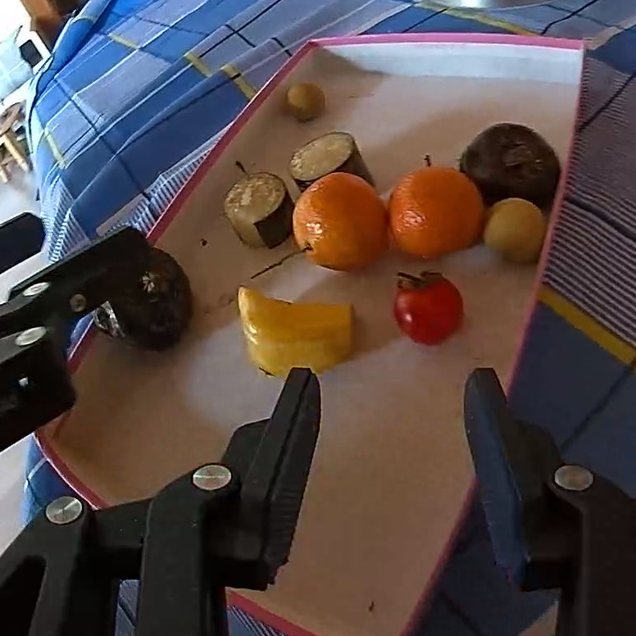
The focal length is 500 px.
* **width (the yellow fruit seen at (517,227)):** 0.024 m
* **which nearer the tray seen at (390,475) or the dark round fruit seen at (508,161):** the tray
